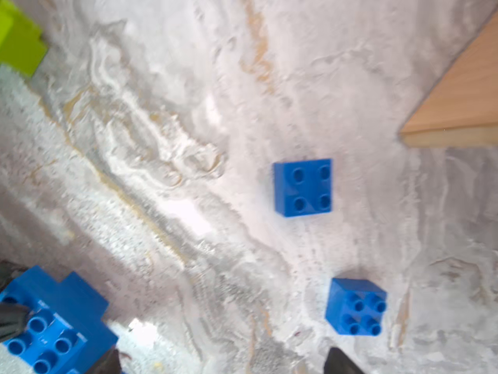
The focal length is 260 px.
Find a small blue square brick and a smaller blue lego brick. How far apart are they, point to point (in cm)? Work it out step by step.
Small blue square brick: pixel (356, 301), depth ≈ 17.5 cm
Smaller blue lego brick: pixel (302, 178), depth ≈ 15.6 cm
Offset in the image plane ≈ 8.6 cm
Depth offset = 17.5 - 15.6 = 1.9 cm
Total distance = √(offset in the image plane² + depth offset²) = √(8.6² + 1.9²) = 8.8 cm
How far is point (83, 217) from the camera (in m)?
0.168
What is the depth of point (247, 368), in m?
0.203
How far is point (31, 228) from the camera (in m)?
0.166
